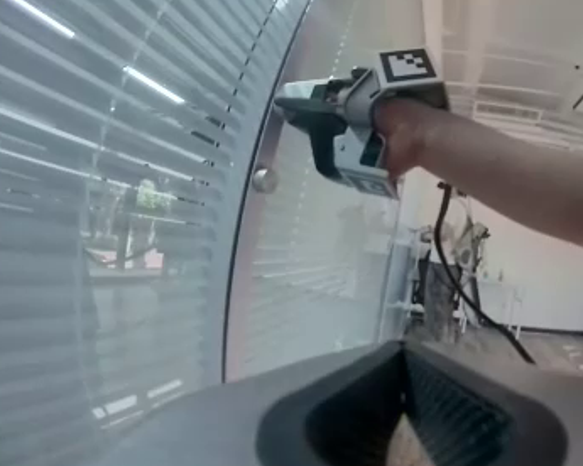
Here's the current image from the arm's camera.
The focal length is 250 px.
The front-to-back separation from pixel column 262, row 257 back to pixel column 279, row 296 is 6.0 centimeters.
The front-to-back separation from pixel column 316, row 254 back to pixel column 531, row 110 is 153.2 centimeters.
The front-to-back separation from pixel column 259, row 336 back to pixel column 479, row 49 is 149.4 centimeters.
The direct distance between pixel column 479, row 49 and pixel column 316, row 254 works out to 314.1 centimeters.
